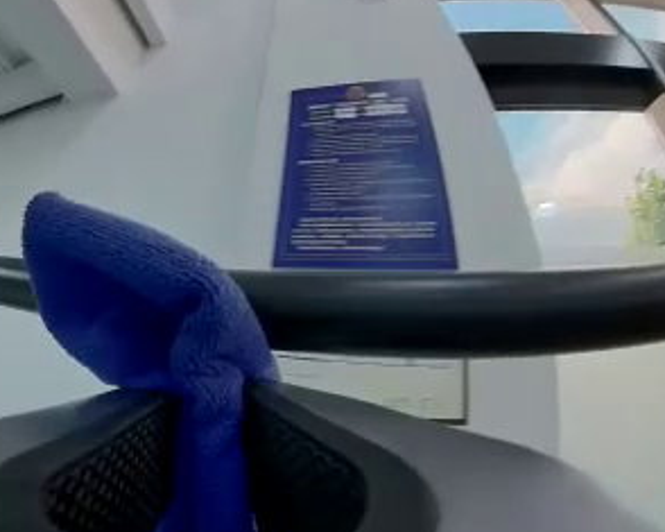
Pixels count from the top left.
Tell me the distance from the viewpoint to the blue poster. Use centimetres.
61.5 cm

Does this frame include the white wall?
Yes

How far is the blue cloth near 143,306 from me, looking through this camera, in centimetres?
8.8 cm

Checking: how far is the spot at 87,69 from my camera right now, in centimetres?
74.8 cm

